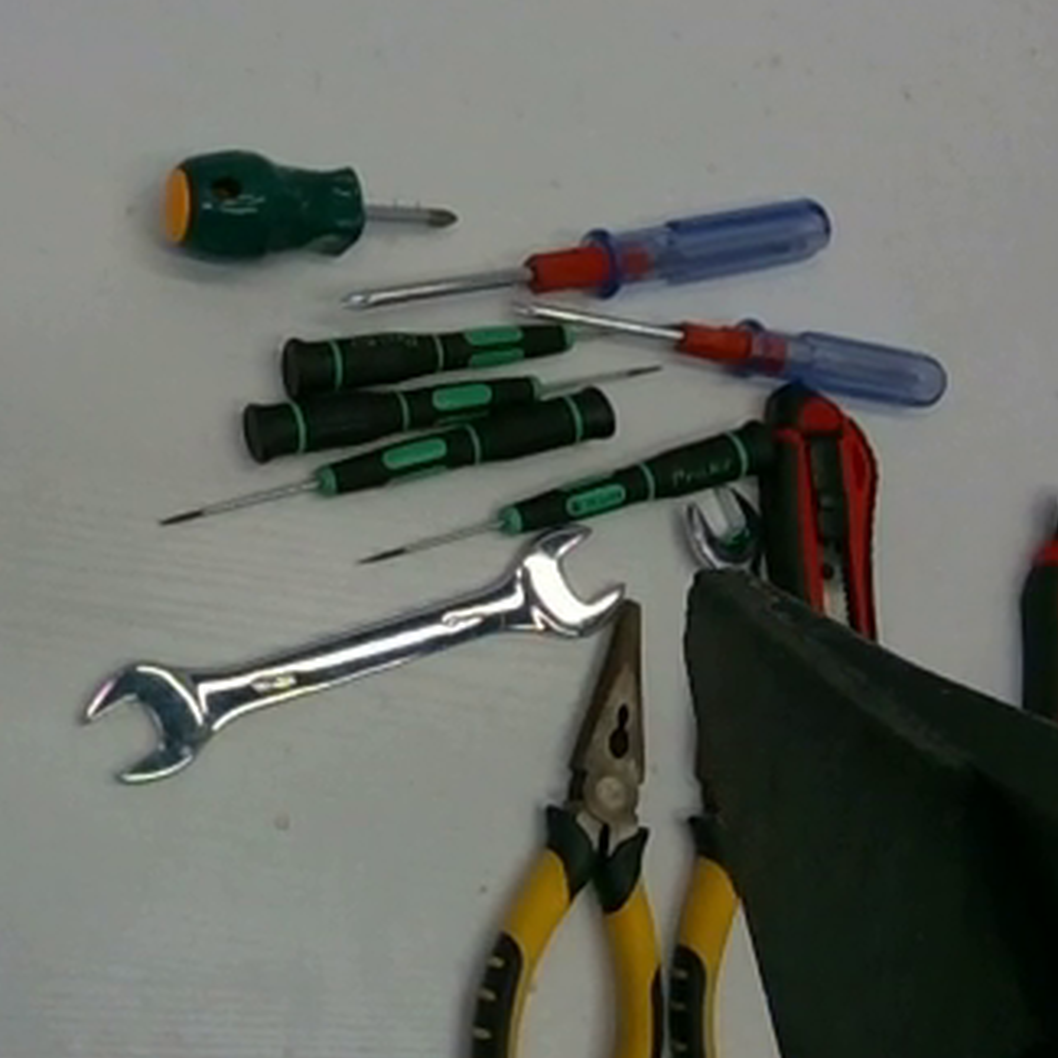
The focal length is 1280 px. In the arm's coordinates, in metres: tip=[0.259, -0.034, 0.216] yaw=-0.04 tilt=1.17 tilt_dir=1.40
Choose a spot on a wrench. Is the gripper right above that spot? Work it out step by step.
Wrench: pixel (193, 704)
Going straight down, the gripper lands at: (101, 709)
Error right in the picture: about 0.026 m
Error up in the picture: about 0.002 m
Picture right, in the arm's axes = (cos(yaw), sin(yaw)) = (cos(-0.04), sin(-0.04)) = (0.999, -0.040)
Picture up, in the arm's axes = (-sin(yaw), cos(yaw)) = (0.040, 0.999)
Move = error right * picture right + error up * picture up = 0.026 * (0.999, -0.040) + 0.002 * (0.040, 0.999) = (0.026, 0.001) m
Target = tip + move = (0.259, -0.034) + (0.026, 0.001) = (0.285, -0.033) m
Distance to move = sqrt(0.026^2 + 0.001^2) = 0.026 m
Lined up (within 0.02 m)? 0.026 >= 0.02, so no
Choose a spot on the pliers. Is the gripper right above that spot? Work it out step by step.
Pliers: pixel (590, 835)
Going straight down, the gripper lands at: (101, 709)
Error right in the picture: about 0.143 m
Error up in the picture: about -0.034 m
Picture right, in the arm's axes = (cos(yaw), sin(yaw)) = (cos(-0.04), sin(-0.04)) = (0.999, -0.040)
Picture up, in the arm's axes = (-sin(yaw), cos(yaw)) = (0.040, 0.999)
Move = error right * picture right + error up * picture up = 0.143 * (0.999, -0.040) + (-0.034) * (0.040, 0.999) = (0.141, -0.040) m
Target = tip + move = (0.259, -0.034) + (0.141, -0.040) = (0.400, -0.074) m
Distance to move = sqrt(0.141^2 + (-0.040)^2) = 0.147 m
Lined up (within 0.02 m)? 0.147 >= 0.02, so no
